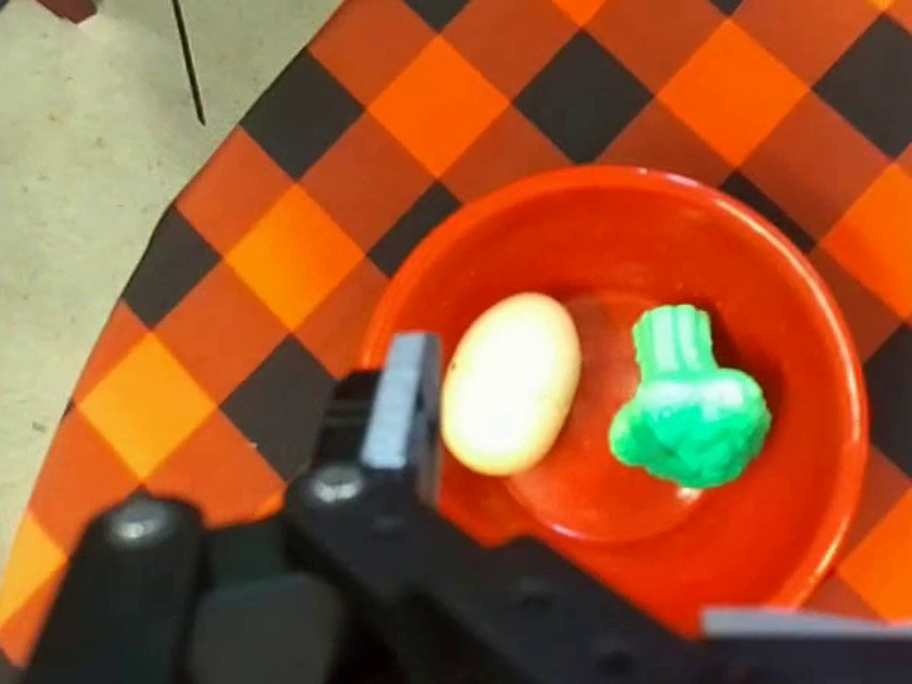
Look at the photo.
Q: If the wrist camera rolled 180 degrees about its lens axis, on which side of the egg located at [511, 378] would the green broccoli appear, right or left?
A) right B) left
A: B
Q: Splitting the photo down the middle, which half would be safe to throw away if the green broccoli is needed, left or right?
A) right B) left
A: B
